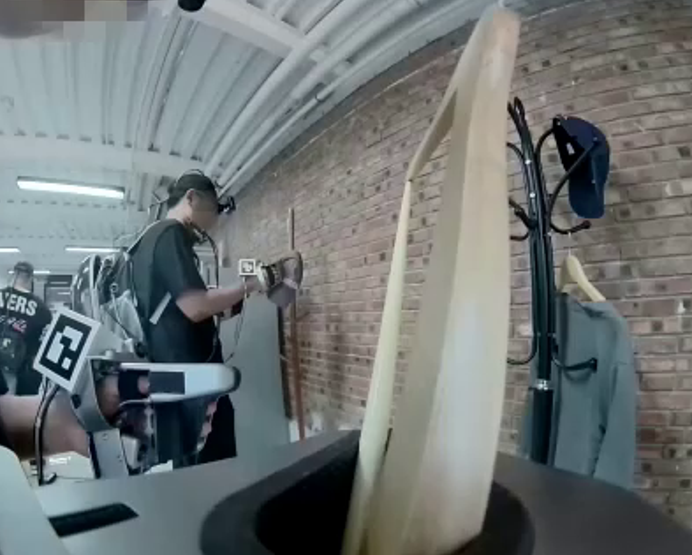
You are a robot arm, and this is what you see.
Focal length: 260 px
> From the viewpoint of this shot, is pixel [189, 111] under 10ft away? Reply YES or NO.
YES
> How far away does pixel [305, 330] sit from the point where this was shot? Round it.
6ft
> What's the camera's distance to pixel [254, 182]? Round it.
8ft
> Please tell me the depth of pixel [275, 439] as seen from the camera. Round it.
6ft
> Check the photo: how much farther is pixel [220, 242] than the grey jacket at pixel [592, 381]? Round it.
9ft
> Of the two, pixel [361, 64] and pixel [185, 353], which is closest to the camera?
pixel [185, 353]
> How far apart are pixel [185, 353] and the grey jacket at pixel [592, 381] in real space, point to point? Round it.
4ft
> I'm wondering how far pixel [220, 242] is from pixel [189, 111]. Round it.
5ft
